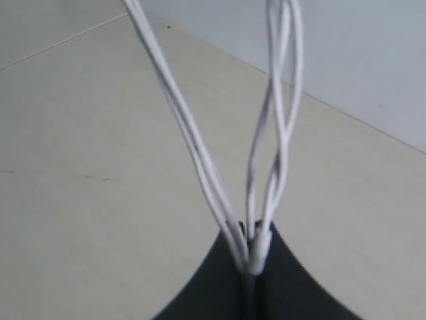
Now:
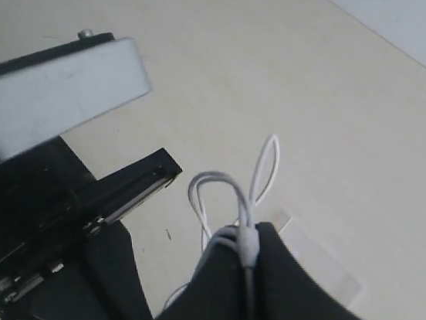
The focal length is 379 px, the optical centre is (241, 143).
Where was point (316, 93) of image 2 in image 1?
[307, 182]
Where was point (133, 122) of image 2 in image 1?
[95, 249]
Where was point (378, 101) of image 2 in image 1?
[381, 182]
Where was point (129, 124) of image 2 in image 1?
[89, 253]
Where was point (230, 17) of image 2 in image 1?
[203, 108]
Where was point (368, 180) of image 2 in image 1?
[388, 287]
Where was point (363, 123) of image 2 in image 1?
[369, 211]
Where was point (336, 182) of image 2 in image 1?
[348, 295]
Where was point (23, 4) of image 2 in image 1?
out of view
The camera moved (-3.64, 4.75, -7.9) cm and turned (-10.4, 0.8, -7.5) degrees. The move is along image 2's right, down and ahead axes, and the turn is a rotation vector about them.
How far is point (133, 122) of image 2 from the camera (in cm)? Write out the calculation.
In image 1: (95, 249)
Lens distortion: small
Without the rotation = (95, 249) rotated by (10.4, -0.8, 7.5) degrees = (85, 159)
Disparity in x = 85 - 133 = -48 px
Pixels from centre = 85 - 241 = -156 px
Depth = (focal length · move right - pixels from centre · move ahead) / disparity = (379 · (-3.64) - (-156) · (-7.9)) / (-48) = (-1379.56 - 1232.4) / (-48) = -2611.96 / (-48) = 54.4 cm
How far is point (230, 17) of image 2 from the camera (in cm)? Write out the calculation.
In image 1: (203, 108)
Lens distortion: small
Without the rotation = (203, 108) rotated by (10.4, -0.8, 7.5) degrees = (206, 31)
Disparity in x = 206 - 230 = -24 px
Pixels from centre = 206 - 241 = -35 px
Depth = (focal length · move right - pixels from centre · move ahead) / disparity = (379 · (-3.64) - (-35) · (-7.9)) / (-24) = (-1379.56 - 276.5) / (-24) = -1656.06 / (-24) = 69.0 cm
